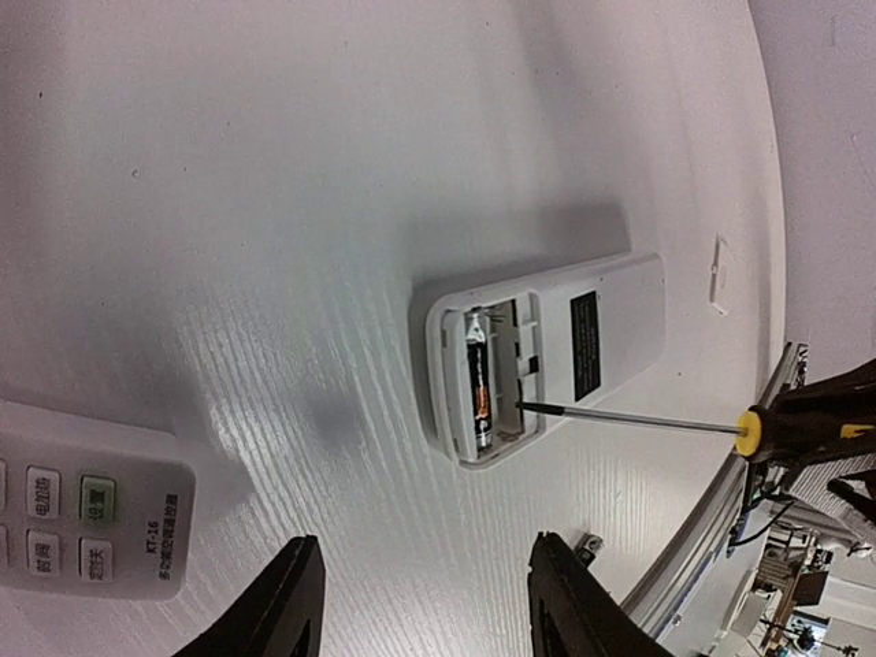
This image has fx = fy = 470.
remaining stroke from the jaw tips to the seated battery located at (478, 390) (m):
0.05
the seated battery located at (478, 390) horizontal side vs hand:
right
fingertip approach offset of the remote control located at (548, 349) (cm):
7
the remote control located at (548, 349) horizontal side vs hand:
right
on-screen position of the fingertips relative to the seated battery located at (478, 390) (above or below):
below
